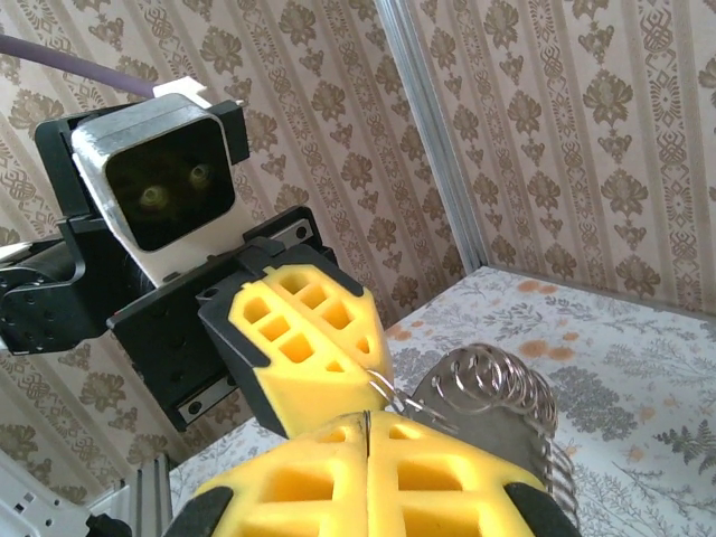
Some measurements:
- the depth at pixel (392, 238) (cm)?
- Roughly 89.7 centimetres
- the depth at pixel (56, 279) (cm)?
- Roughly 24.5 centimetres
- the depth at pixel (407, 82) (cm)?
- Roughly 83.8 centimetres
- the depth at pixel (633, 186) (cm)?
- Roughly 59.5 centimetres
- the depth at pixel (463, 220) (cm)?
- Roughly 93.7 centimetres
- the depth at pixel (596, 416) (cm)?
- Roughly 49.6 centimetres
- Is pixel (336, 101) at less than 120 centimetres from the camera? Yes or no?
- Yes
